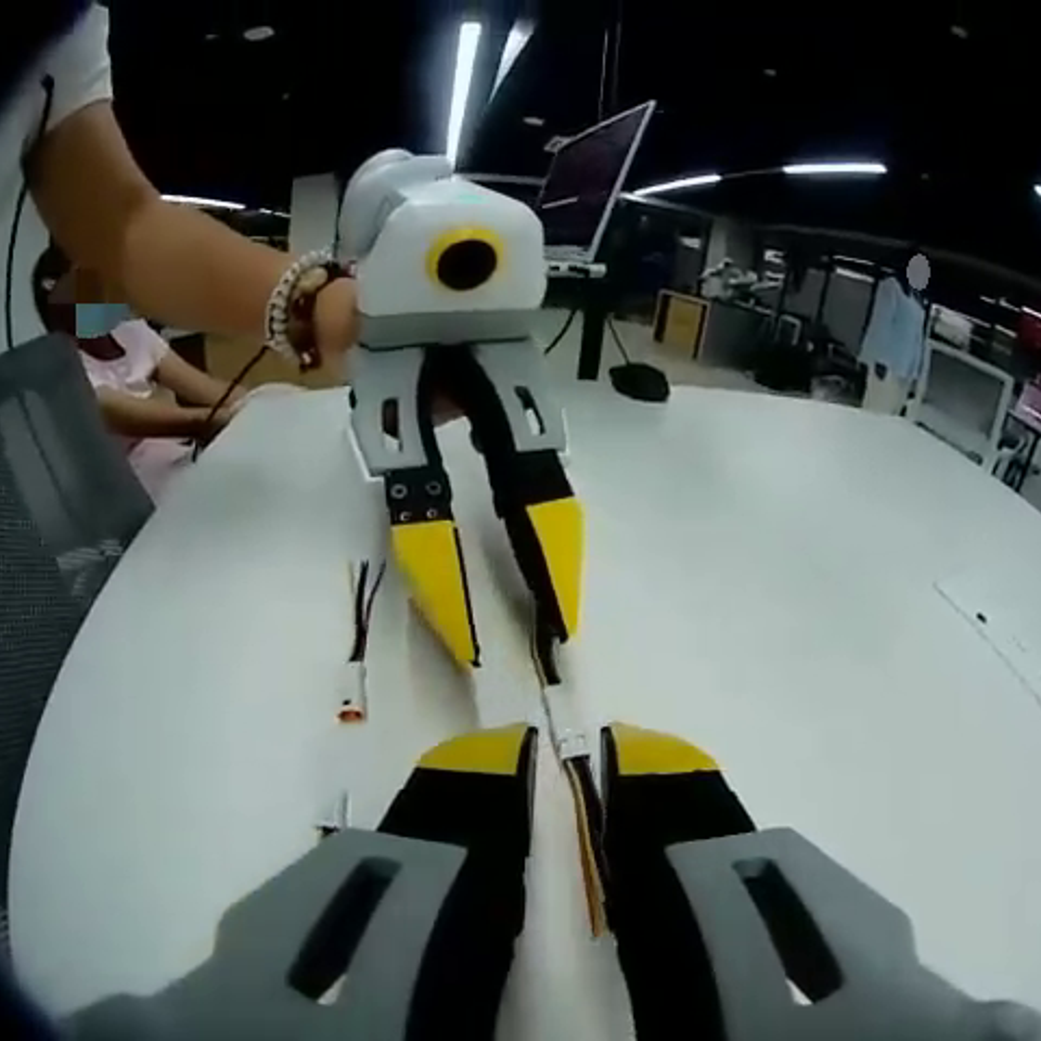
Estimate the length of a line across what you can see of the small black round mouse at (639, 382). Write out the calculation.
Actual size ~ 6.7 cm
Opposite edges: (612, 382), (666, 382)
Apparent size = 666 - 612 = 54 px
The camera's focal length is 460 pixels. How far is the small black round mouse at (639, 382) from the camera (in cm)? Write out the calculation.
Depth = focal length * actual size / apparent size = 460 * 6.7 / 54 = 57.1 cm
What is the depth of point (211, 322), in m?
0.206
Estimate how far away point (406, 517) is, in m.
0.146
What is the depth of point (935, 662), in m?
0.196
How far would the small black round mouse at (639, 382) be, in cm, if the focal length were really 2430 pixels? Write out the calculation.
Depth = focal length * actual size / apparent size = 2430 * 6.7 / 54 = 301.5 cm
